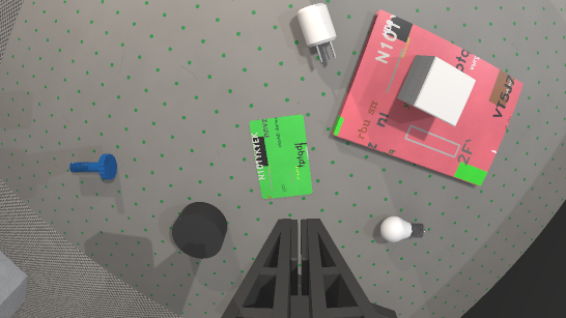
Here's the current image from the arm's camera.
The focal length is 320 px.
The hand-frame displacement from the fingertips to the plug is 0.7in right, 3.2in up and 7.4in forward.
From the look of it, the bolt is 11.6in from the camera.
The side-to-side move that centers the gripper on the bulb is 4.3in right.
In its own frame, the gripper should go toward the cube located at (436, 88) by 4.6in right and 1.4in up.
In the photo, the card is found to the left of the gripper.
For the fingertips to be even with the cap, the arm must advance 7.3in.
